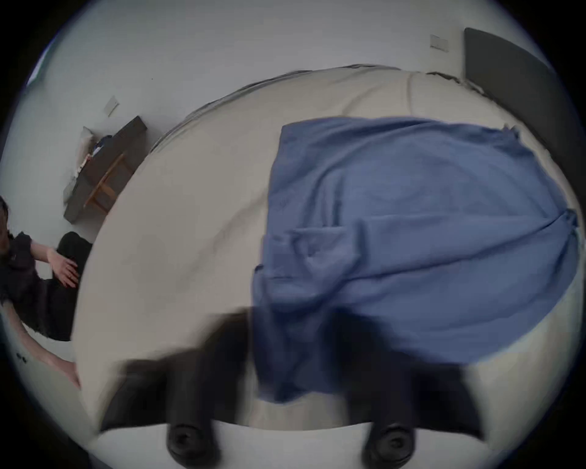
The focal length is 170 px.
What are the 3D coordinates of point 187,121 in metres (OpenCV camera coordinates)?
(-0.578, -0.621, 0.694)

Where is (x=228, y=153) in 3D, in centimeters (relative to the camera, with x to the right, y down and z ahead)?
(-11.5, -14.5, 27.1)

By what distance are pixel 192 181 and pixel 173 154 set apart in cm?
29.3

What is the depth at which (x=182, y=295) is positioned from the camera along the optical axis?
5.86 inches

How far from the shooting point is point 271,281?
161mm

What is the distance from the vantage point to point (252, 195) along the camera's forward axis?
7.56 inches

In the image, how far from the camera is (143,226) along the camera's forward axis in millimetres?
246

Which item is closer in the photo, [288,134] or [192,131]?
[288,134]

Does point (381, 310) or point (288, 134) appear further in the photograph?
point (288, 134)

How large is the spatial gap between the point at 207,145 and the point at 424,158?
429mm

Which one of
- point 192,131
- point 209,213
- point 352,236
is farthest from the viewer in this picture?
point 192,131

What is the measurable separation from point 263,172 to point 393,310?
21.0 centimetres

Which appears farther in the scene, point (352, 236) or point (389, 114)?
point (389, 114)

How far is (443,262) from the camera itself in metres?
0.127

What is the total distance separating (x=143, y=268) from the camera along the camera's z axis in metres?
0.188

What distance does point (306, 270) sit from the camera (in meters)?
0.159

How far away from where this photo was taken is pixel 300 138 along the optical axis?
26.0cm

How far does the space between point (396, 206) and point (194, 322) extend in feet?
0.795

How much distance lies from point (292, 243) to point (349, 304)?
81 mm

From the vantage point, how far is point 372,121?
236 mm

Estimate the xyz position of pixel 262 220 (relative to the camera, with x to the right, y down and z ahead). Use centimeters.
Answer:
(-3.0, -1.4, 16.8)

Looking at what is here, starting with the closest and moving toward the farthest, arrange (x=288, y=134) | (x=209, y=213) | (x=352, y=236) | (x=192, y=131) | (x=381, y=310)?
(x=381, y=310) → (x=352, y=236) → (x=209, y=213) → (x=288, y=134) → (x=192, y=131)

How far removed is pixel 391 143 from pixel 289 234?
22.6cm
